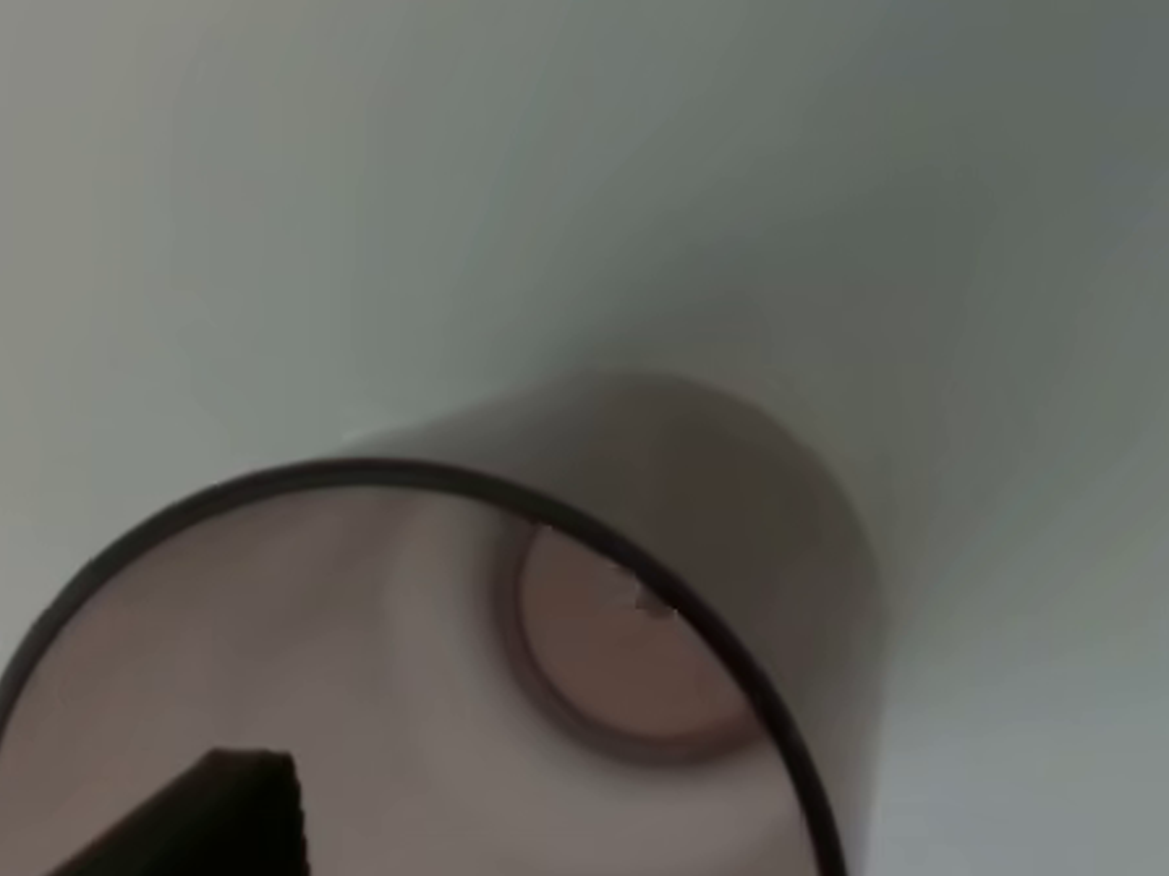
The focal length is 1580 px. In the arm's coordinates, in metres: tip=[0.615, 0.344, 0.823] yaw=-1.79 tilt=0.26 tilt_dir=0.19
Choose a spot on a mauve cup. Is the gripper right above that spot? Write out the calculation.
Mauve cup: pixel (555, 636)
Spot straight below the gripper: (817, 796)
Offset right in the picture: about -0.045 m
Offset up in the picture: about -0.018 m (measured in the arm's xy plane; from this camera angle, the point appears above the landing spot)
Picture right, in the arm's axes = (cos(yaw), sin(yaw)) = (cos(-1.79), sin(-1.79)) = (-0.217, -0.976)
Picture up, in the arm's axes = (-sin(yaw), cos(yaw)) = (0.976, -0.217)
Move = offset right * picture right + offset up * picture up = -0.045 * (-0.217, -0.976) + (-0.018) * (0.976, -0.217) = (-0.008, 0.048) m
New position = tip + move = (0.615, 0.344) + (-0.008, 0.048) = (0.607, 0.392) m
Distance to move = sqrt((-0.008)^2 + 0.048^2) = 0.049 m
Lined up (within 0.02 m)? 0.049 >= 0.02, so no
